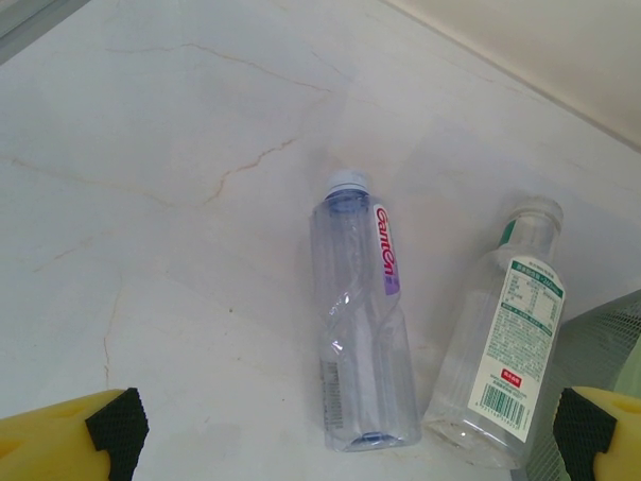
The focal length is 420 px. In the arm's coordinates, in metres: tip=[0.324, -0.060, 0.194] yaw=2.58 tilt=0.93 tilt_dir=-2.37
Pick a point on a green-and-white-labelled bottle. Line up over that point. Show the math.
Green-and-white-labelled bottle: pixel (509, 350)
Going straight down, the gripper lands at: (257, 436)
Error right in the picture ≈ 0.134 m
Error up in the picture ≈ 0.044 m
Picture right, in the arm's axes = (cos(yaw), sin(yaw)) = (cos(2.58), sin(2.58)) = (-0.846, 0.533)
Picture up, in the arm's axes = (-sin(yaw), cos(yaw)) = (-0.533, -0.846)
Move = error right · picture right + error up · picture up = 0.134 · (-0.846, 0.533) + 0.044 · (-0.533, -0.846) = (-0.137, 0.034) m
Goal = tip + move = (0.324, -0.060) + (-0.137, 0.034) = (0.187, -0.026) m
Distance to move = √((-0.137)² + 0.034²) = 0.141 m
Lined up before moving (within 0.02 m)? 0.141 ≥ 0.02, so no
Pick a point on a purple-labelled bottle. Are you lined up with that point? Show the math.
Purple-labelled bottle: pixel (361, 340)
Going straight down, the gripper lands at: (257, 436)
Error right in the picture ≈ 0.051 m
Error up in the picture ≈ 0.051 m
Picture right, in the arm's axes = (cos(yaw), sin(yaw)) = (cos(2.58), sin(2.58)) = (-0.846, 0.533)
Picture up, in the arm's axes = (-sin(yaw), cos(yaw)) = (-0.533, -0.846)
Move = error right · picture right + error up · picture up = 0.051 · (-0.846, 0.533) + 0.051 · (-0.533, -0.846) = (-0.070, -0.016) m
Goal = tip + move = (0.324, -0.060) + (-0.070, -0.016) = (0.254, -0.076) m
Distance to move = √((-0.070)² + (-0.016)²) = 0.072 m
Lined up (within 0.02 m)? 0.072 ≥ 0.02, so no
